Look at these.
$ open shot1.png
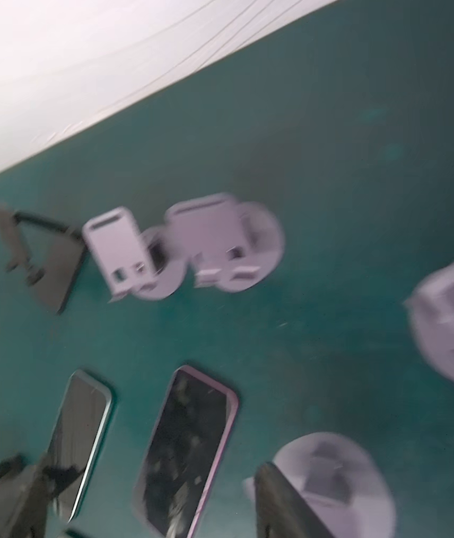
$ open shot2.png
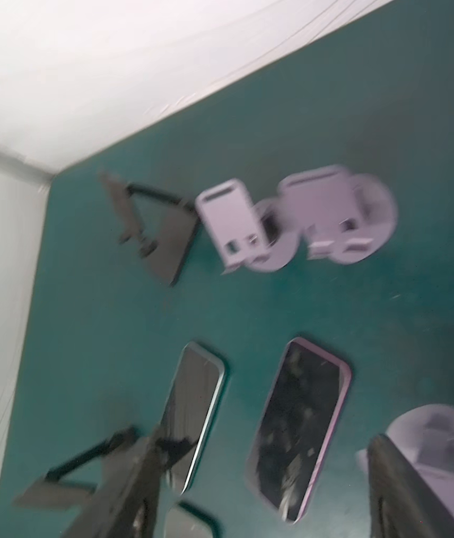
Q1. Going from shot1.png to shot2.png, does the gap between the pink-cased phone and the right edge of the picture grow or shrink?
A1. Shrink

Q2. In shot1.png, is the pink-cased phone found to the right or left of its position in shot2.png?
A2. Left

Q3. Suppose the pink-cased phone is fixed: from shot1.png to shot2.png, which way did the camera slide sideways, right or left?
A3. Left

